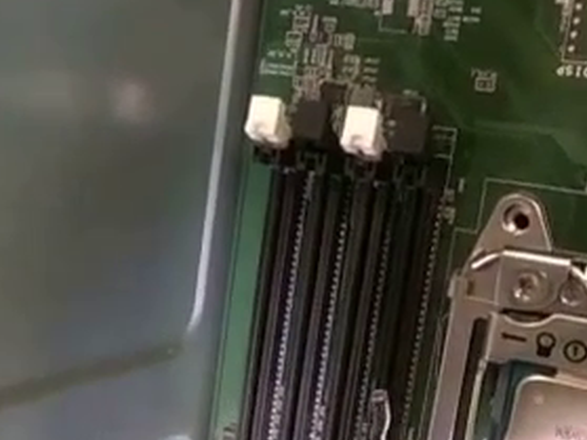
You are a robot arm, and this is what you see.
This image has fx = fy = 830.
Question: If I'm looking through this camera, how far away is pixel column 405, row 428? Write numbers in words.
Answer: Seventeen centimetres.

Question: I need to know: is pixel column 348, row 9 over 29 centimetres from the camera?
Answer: No.

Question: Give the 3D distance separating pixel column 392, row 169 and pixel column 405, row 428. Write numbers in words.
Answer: Five centimetres.

